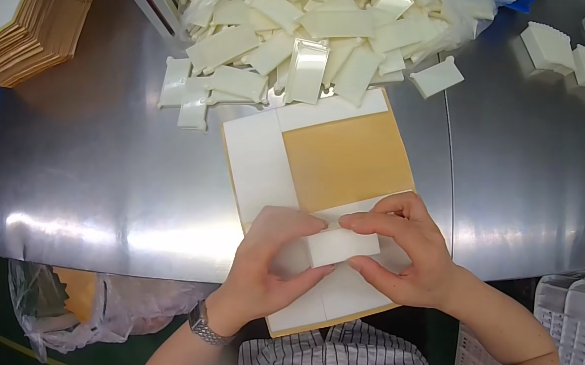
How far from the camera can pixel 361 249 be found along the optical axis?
11.59 inches

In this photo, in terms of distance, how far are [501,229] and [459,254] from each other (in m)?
0.08

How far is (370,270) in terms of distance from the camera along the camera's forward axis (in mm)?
279

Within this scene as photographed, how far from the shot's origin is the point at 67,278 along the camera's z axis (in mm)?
851

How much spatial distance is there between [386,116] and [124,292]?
65.0 centimetres

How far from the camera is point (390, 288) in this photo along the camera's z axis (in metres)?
0.27

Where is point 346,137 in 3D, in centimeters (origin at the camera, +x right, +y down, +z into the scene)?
(6.5, -5.6, 37.0)

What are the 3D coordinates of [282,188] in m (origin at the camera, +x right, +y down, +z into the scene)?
(-0.012, 0.007, 0.362)

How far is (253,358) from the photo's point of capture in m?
0.42

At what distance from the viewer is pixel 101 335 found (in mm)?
550

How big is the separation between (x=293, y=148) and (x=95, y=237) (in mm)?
305

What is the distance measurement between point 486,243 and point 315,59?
0.33 meters

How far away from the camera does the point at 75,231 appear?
37.0 cm

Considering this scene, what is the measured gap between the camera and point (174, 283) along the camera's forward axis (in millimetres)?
753

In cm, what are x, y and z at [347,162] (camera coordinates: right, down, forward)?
(6.6, -2.4, 36.6)

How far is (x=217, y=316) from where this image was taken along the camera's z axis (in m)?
0.30
